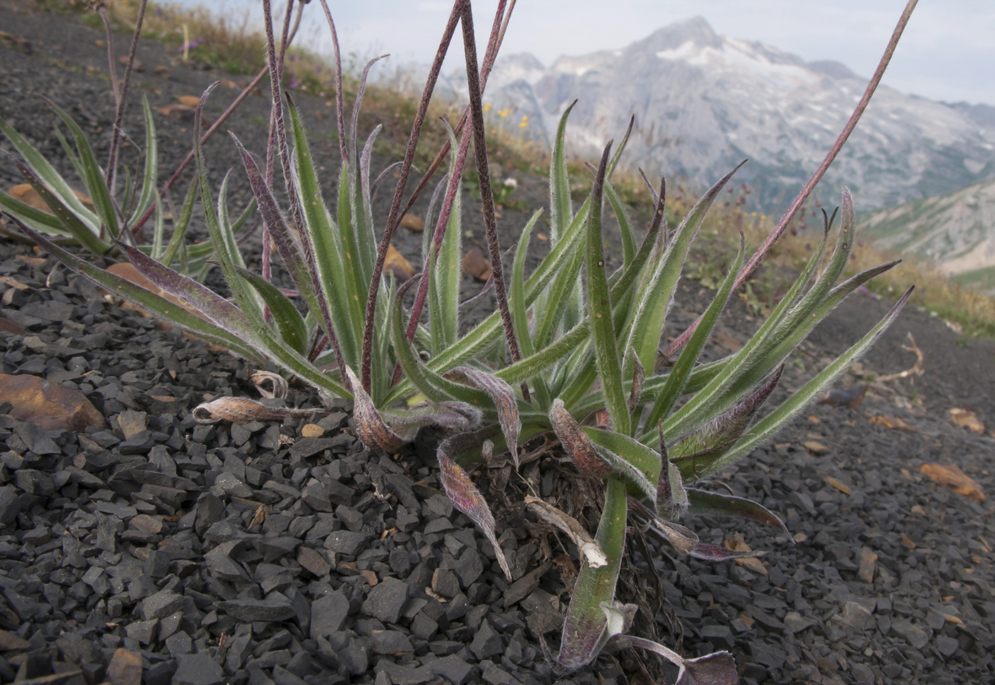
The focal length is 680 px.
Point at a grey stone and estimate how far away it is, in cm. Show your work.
Pixel: (259, 608)
Edges: (219, 608), (293, 608)
Apparent span = 293 - 219 = 74 px
Real span ≈ 1.9 cm
Distance from the camera = focal length · real span / apparent span = 680 · 1.9 / 74 = 17.5 cm
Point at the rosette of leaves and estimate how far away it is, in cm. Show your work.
Pixel: (639, 388)
Edges: (571, 670), (730, 172)
Apparent span = √((730 - 571)² + (670 - 172)²) = 523 px
Real span ≈ 16.2 cm
Distance from the camera = focal length · real span / apparent span = 680 · 16.2 / 523 = 21.1 cm
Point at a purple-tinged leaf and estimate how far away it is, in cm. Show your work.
Pixel: (144, 299)
Edges: (11, 217), (264, 358)
Apparent span = √((264 - 11)² + (358 - 217)²) = 290 px
Real span ≈ 10.4 cm
Distance from the camera = focal length · real span / apparent span = 680 · 10.4 / 290 = 24.4 cm
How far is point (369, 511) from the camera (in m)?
0.213
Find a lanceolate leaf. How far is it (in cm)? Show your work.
Pixel: (604, 311)
Edges: (606, 147), (620, 432)
Apparent span = √((620 - 606)² + (432 - 147)²) = 285 px
Real span ≈ 8.1 cm
Distance from the camera = focal length · real span / apparent span = 680 · 8.1 / 285 = 19.3 cm
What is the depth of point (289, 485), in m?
0.218
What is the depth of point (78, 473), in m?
0.200
